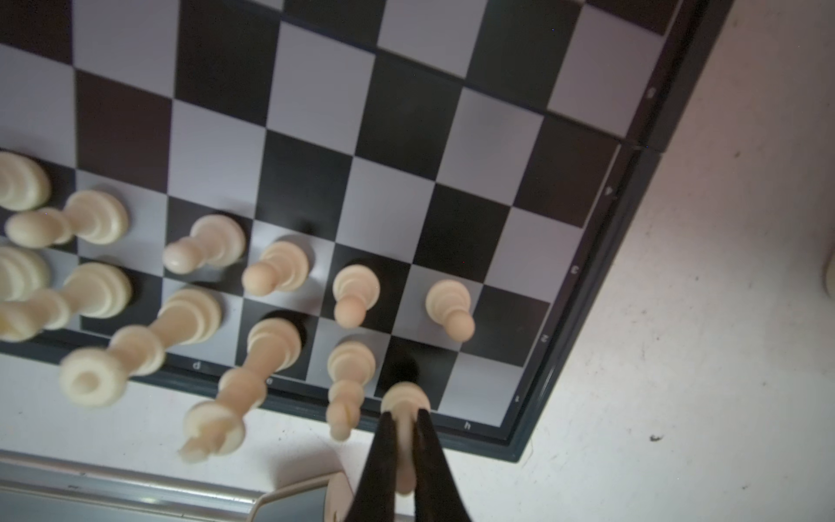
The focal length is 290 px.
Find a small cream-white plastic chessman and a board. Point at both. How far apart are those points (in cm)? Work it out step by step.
Small cream-white plastic chessman: pixel (94, 372), depth ≈ 6.5 cm
Board: pixel (422, 138), depth ≈ 9.3 cm
Gap in the image plane ≈ 9.6 cm
Depth gap = 9.3 - 6.5 = 2.8 cm
Distance = √(gap in the image plane² + depth gap²) = √(9.6² + 2.8²) = 10.0 cm
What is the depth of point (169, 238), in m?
0.098
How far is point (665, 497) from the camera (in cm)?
16.8
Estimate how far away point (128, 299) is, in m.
0.101
